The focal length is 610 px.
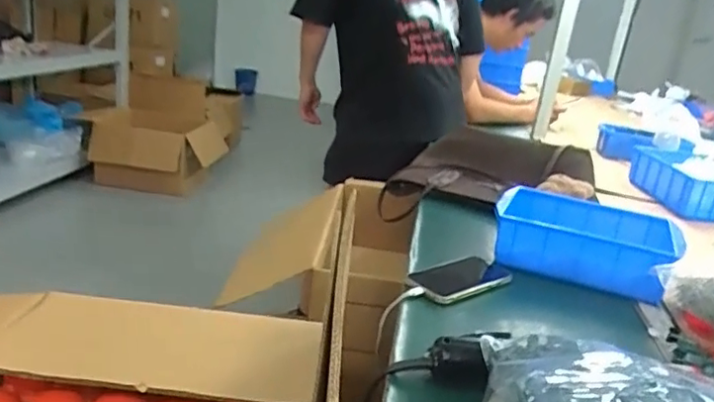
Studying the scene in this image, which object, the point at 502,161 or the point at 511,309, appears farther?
the point at 502,161

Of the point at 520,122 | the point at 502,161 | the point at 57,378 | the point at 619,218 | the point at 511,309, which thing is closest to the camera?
the point at 57,378

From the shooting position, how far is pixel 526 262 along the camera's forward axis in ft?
2.785

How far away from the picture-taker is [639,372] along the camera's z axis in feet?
1.463

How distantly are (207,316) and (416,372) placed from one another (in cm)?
33.3

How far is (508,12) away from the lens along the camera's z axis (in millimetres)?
1896

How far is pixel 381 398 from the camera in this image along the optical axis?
56.9 cm

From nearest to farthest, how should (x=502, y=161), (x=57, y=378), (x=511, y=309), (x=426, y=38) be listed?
1. (x=57, y=378)
2. (x=511, y=309)
3. (x=502, y=161)
4. (x=426, y=38)

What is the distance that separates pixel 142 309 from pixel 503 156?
72.3 cm

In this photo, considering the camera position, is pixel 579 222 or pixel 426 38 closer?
pixel 579 222

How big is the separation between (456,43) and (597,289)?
959 mm

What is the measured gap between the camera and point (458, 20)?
1.600 meters

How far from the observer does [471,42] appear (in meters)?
1.664

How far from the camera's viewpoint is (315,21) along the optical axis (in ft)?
5.178

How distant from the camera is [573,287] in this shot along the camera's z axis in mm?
838

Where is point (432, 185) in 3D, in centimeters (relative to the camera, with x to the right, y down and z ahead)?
(14.4, -2.9, 115.3)

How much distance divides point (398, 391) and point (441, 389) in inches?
1.69

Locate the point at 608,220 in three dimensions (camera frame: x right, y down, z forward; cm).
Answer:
(39.6, 3.0, 95.3)

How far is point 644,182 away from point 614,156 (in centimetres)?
34.7

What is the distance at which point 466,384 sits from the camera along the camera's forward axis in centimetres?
57.6

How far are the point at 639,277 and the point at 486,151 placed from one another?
45.9 centimetres

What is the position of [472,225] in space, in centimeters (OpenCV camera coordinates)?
(19.8, 4.2, 104.2)
